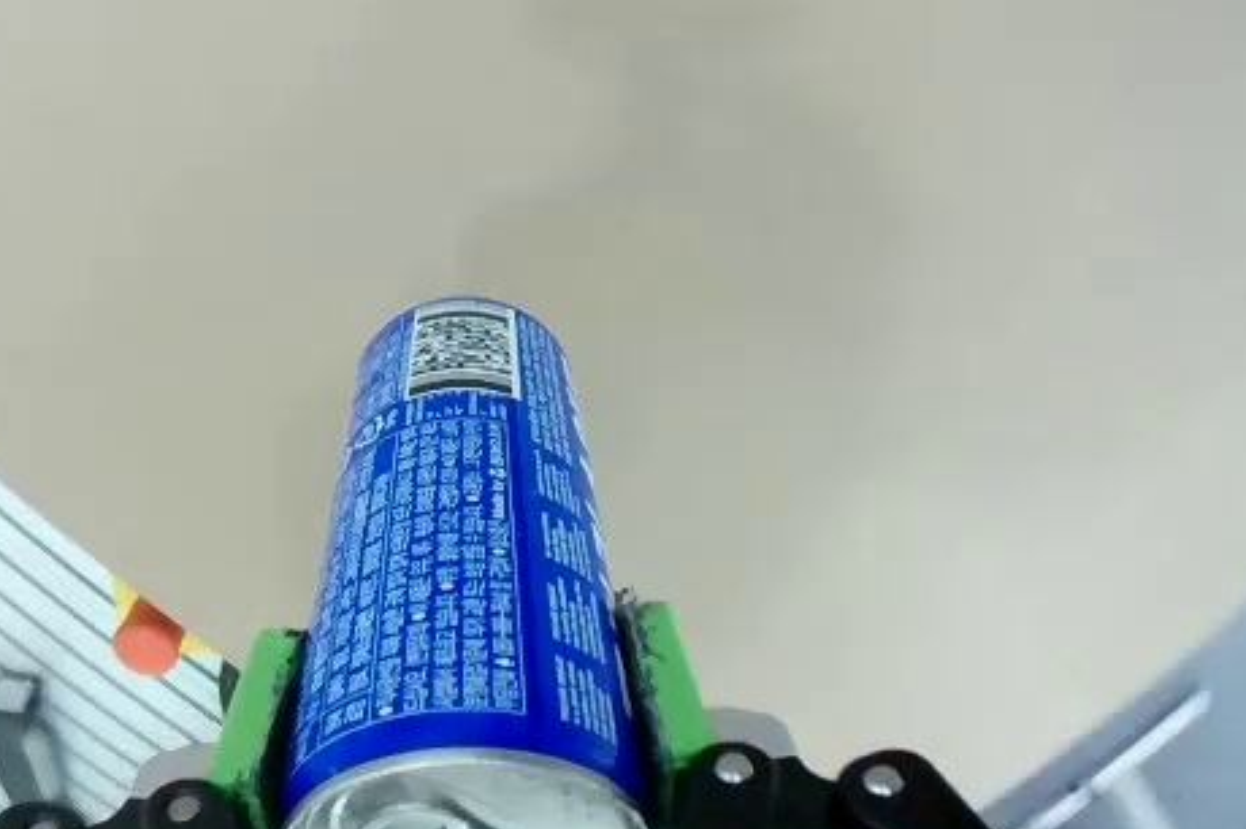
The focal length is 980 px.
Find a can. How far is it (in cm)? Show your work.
Location: (461, 581)
Endpoints: (310, 627), (616, 627)
Span in pixels = 616 - 310 = 306 px
Physical span ≈ 4.5 cm
Distance from the camera = focal length * physical span / span in pixels = 980 * 4.5 / 306 = 14.4 cm
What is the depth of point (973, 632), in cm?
44.6
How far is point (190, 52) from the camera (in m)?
0.335
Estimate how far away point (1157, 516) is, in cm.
41.8
